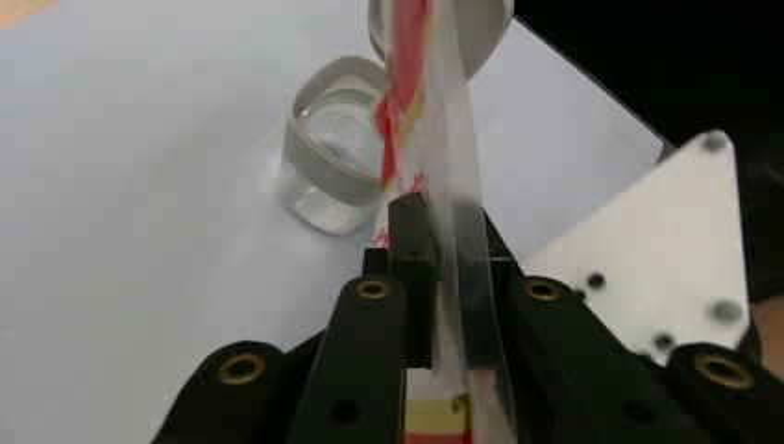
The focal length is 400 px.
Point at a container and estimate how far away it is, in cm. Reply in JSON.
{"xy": [330, 158], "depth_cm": 21.2}
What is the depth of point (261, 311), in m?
0.272
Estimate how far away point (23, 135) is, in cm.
26.4
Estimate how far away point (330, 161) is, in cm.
21.3
